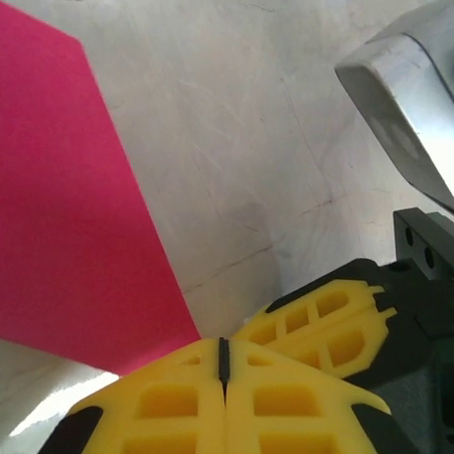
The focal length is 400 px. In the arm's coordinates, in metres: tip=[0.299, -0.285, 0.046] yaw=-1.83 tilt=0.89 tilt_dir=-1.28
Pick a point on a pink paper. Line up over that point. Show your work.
Pink paper: at (33, 248)
Going straight down, the gripper lands at: (156, 336)
Error right in the image ≈ -0.033 m
Error up in the image ≈ 0.028 m
Image right, in the arm's axes = (cos(yaw), sin(yaw)) = (cos(-1.83), sin(-1.83)) = (-0.256, -0.967)
Image up, in the arm's axes = (-sin(yaw), cos(yaw)) = (0.967, -0.256)
Move = error right · image right + error up · image up = -0.033 · (-0.256, -0.967) + 0.028 · (0.967, -0.256) = (0.036, 0.025) m
Goal = tip + move = (0.299, -0.285) + (0.036, 0.025) = (0.335, -0.260) m
Length of the move = √(0.036² + 0.025²) = 0.044 m
Lined up to begin with (within 0.02 m)? 0.044 ≥ 0.02, so no
